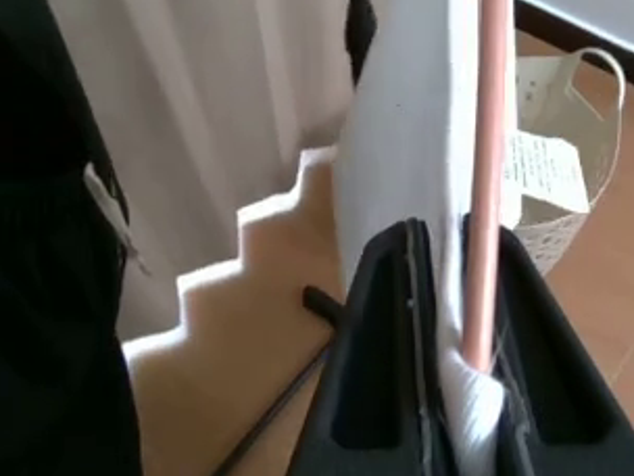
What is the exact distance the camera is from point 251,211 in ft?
5.036

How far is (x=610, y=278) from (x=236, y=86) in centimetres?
81.8

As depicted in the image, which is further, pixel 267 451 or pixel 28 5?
pixel 267 451

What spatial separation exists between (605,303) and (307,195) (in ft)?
2.262

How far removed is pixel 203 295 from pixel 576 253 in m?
0.788

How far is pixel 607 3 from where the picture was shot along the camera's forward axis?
1438mm

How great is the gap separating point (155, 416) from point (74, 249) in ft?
3.206

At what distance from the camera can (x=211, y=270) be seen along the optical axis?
57.76 inches

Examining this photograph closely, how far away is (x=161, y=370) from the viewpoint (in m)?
1.362

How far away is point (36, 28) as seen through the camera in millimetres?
448

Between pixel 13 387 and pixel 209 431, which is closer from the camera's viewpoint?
pixel 13 387

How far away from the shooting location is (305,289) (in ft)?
4.591

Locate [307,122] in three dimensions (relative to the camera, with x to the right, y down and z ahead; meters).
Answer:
(-0.015, -0.239, 1.410)

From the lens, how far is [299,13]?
3.925 ft

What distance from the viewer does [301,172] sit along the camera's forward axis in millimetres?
1529

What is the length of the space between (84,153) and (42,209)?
65 mm

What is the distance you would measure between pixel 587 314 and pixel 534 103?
1.406 ft

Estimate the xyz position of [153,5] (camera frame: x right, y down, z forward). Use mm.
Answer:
(-222, -321, 968)

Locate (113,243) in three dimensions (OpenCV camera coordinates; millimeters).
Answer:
(-142, 4, 493)

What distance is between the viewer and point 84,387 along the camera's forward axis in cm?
40.1
